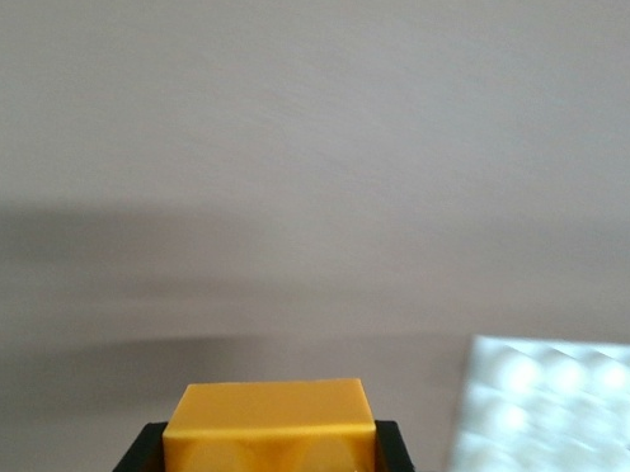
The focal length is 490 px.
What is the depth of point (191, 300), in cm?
26.6
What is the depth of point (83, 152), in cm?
24.3
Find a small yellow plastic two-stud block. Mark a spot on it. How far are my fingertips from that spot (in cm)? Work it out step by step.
Where the fingertips would meet: at (272, 442), depth ≈ 16.4 cm
Small yellow plastic two-stud block: at (258, 453), depth ≈ 14.0 cm
Ahead = object depth - fingertip depth = 14.0 - 16.4 = -2.4 cm
Right of the fingertips ≈ -0.3 cm
Down from the fingertips ≈ -0.6 cm
Straight-line distance = sqrt(ahead^2 + right^2 + down^2) = sqrt((-2.4)^2 + (-0.3)^2 + (-0.6)^2) = 2.5 cm
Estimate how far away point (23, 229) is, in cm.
24.4
